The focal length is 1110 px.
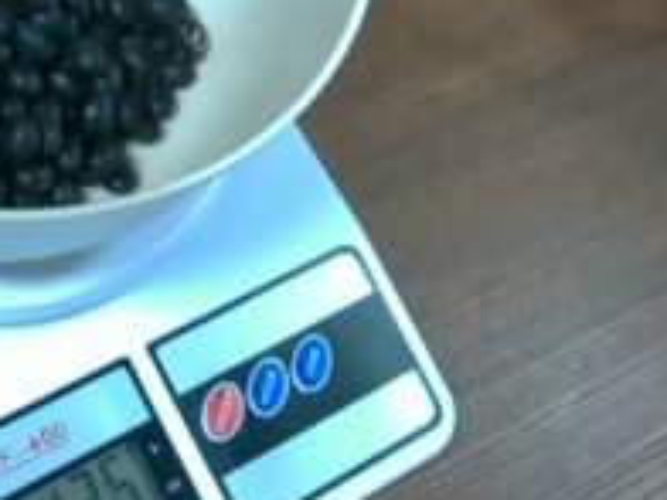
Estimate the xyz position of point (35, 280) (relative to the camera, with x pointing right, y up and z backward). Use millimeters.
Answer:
(-71, -7, -257)

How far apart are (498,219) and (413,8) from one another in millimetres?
76

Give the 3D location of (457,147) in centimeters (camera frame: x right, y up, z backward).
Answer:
(3.7, 3.1, -36.2)

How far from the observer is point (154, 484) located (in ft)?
0.87

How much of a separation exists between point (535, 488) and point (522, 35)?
0.15 m

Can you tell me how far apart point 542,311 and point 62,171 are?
0.528 ft

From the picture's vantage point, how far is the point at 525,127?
1.231 ft

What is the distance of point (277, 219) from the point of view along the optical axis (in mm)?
303

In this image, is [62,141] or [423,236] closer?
[62,141]

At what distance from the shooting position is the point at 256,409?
284mm

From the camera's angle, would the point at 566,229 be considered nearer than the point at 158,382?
No

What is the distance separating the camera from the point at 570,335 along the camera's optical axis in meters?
0.35

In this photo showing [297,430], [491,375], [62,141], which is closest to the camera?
[62,141]

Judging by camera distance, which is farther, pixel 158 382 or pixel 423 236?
pixel 423 236

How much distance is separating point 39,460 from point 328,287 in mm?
92

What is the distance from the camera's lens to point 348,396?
0.29 metres

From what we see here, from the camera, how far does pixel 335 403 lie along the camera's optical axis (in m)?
0.29

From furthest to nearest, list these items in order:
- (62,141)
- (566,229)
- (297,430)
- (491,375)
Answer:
(566,229) → (491,375) → (297,430) → (62,141)

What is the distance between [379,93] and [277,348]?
0.10 metres

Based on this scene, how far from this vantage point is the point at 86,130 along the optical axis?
0.26 m

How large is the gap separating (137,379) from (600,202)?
0.569ft

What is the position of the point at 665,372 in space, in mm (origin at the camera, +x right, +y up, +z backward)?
(100, -39, -357)

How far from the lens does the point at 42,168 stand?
252 millimetres
